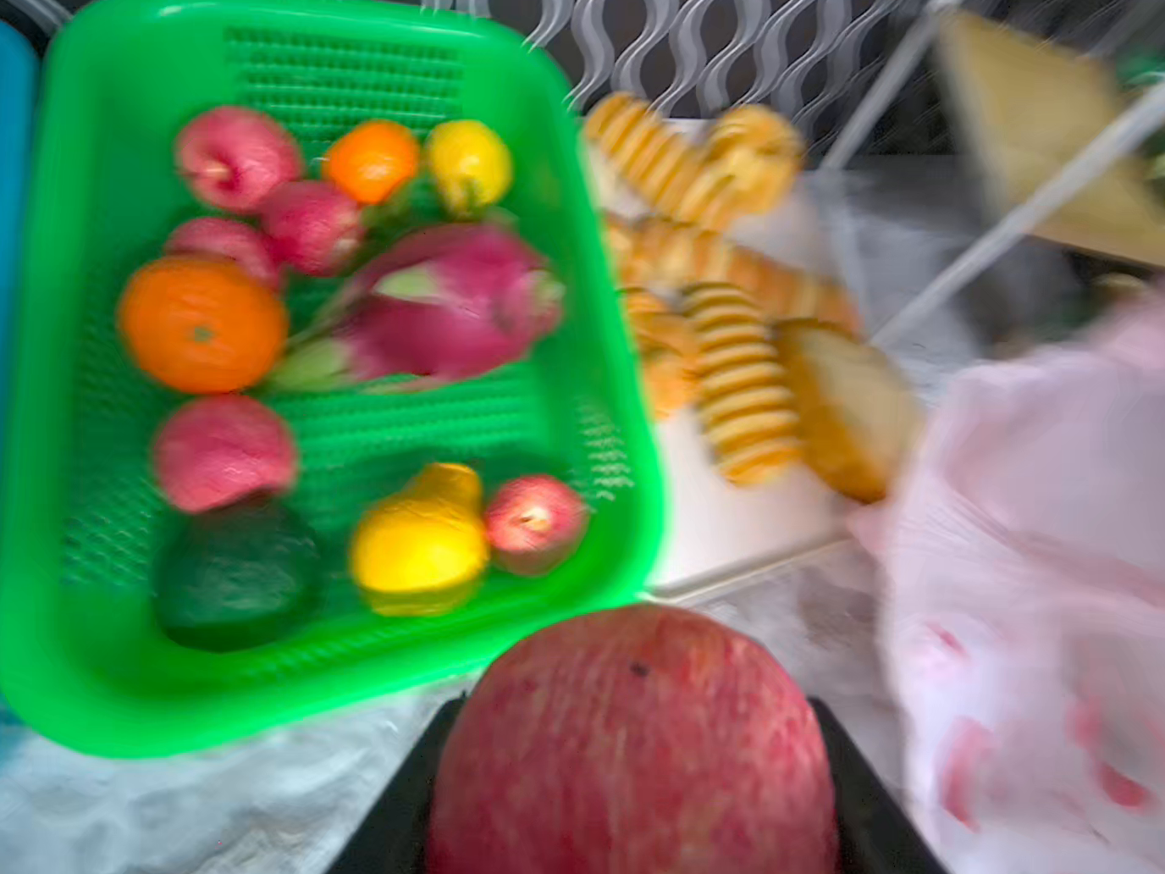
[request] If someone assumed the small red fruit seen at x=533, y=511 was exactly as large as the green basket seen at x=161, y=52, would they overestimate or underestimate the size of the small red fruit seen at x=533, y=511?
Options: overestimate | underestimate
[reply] overestimate
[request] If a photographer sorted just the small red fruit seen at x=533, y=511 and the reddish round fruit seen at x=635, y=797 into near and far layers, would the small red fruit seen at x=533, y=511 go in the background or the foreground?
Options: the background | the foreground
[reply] the background
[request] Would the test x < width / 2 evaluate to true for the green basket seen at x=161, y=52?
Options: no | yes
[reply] yes
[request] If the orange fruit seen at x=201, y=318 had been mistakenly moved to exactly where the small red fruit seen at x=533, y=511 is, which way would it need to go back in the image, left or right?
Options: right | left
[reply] left
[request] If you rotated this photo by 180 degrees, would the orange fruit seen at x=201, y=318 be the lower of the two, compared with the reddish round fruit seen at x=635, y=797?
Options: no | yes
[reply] yes
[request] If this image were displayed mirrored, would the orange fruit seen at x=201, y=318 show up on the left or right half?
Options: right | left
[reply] right
